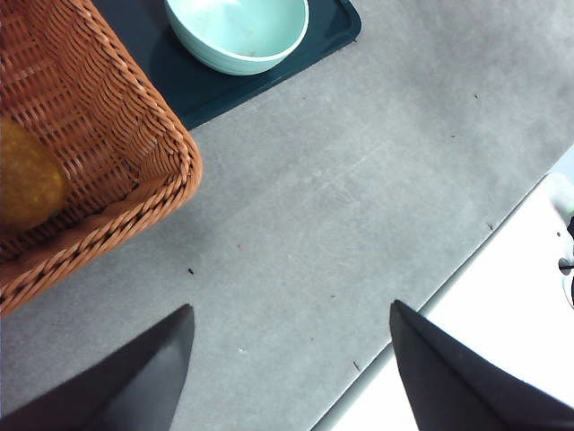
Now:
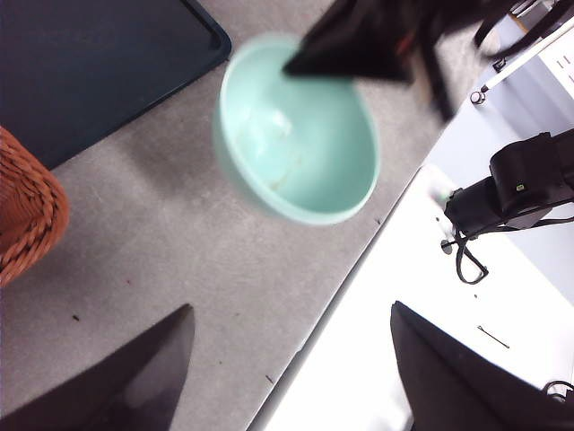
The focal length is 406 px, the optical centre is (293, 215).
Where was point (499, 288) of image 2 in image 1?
out of view
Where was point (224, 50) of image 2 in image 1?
[354, 31]
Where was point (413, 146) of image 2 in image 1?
[541, 151]
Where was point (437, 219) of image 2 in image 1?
[558, 234]
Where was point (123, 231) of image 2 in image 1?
[239, 198]
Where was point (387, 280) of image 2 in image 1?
[491, 290]
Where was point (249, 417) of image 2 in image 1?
[333, 398]
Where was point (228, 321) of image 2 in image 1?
[323, 301]
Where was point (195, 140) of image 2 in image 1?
[313, 119]
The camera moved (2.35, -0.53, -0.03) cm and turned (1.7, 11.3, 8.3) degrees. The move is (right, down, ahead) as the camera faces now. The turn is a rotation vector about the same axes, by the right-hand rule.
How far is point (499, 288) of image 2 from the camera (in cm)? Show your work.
In image 1: out of view, so can't triangulate
Depth ~ 53.6 cm
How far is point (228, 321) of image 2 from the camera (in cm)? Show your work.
In image 1: (323, 301)
Lens distortion: small
Corrected for the turn = (323, 301) rotated by (-1.7, -11.3, -8.3) degrees = (256, 314)
Parallax in x = 256 - 228 = 28 px
Pixels from centre = 256 - 293 = -37 px
Depth = (focal length * move right - pixels from centre * move ahead) / parallax = (406 * 2.35 - (-37) * (-0.03)) / 28 = (954.1 - 1.11) / 28 = 952.99 / 28 = 34.0 cm
